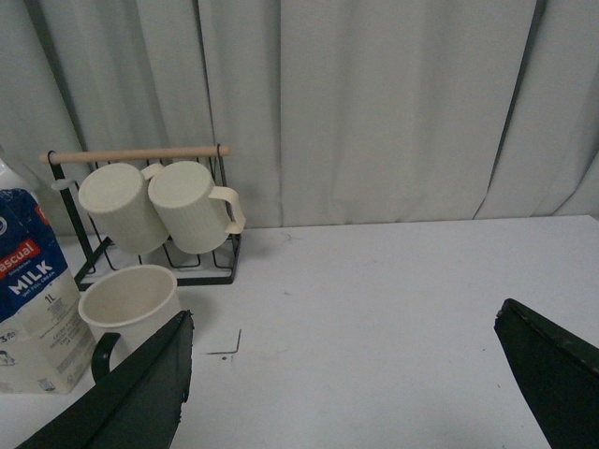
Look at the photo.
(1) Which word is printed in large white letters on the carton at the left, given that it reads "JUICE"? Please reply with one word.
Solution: Milk
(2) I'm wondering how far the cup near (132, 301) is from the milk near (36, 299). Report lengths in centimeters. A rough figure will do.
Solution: 11 cm
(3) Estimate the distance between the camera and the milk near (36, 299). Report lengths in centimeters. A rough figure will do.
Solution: 34 cm
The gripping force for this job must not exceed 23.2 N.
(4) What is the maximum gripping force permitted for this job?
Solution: The maximum permitted gripping force is 23.2 N.
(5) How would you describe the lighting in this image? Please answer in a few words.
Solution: Soft, fairly even lighting
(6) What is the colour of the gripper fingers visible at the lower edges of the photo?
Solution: The gripper fingers are black.
